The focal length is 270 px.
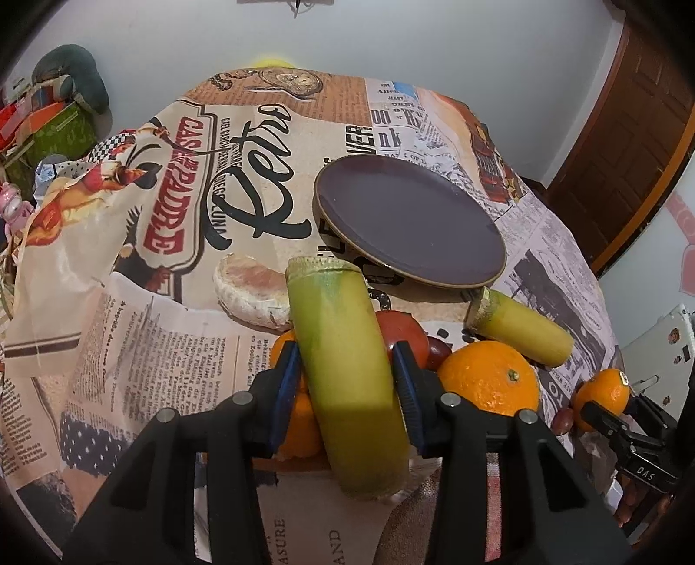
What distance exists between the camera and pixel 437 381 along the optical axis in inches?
3.35

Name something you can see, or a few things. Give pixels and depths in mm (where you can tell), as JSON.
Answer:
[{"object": "plate", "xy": [408, 226], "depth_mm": 240}, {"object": "red apple", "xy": [404, 335]}, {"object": "counter", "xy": [143, 370], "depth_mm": 118}]

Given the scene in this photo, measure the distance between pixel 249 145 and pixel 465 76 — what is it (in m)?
1.396

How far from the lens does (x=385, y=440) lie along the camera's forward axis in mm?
89

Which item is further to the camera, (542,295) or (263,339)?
(542,295)

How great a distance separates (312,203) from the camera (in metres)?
0.235

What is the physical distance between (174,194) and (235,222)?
0.085 meters

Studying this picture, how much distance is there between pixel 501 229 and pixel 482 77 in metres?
1.387

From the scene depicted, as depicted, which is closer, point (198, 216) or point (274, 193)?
point (198, 216)

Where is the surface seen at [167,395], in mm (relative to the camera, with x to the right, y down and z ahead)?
(-104, 67, 118)

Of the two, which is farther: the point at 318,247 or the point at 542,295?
the point at 542,295

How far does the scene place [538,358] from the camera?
173 mm

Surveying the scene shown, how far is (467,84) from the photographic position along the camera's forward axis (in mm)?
1053

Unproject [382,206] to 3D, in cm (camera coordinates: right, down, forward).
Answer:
(3.2, -7.1, 24.9)

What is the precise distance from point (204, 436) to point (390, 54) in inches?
55.25

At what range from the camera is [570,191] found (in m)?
1.433

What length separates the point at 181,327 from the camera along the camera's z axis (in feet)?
0.494

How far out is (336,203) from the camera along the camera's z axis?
0.732ft
